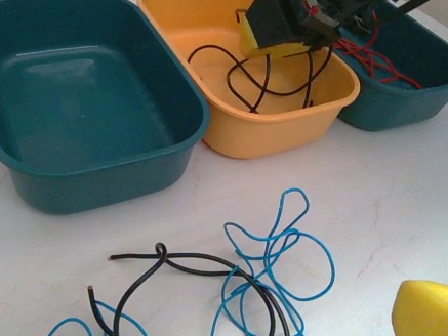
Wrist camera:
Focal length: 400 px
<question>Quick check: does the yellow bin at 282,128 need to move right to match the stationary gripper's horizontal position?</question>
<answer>no</answer>
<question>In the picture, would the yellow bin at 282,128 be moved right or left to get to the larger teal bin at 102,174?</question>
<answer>left</answer>
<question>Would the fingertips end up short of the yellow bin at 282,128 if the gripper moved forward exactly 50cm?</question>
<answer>no</answer>
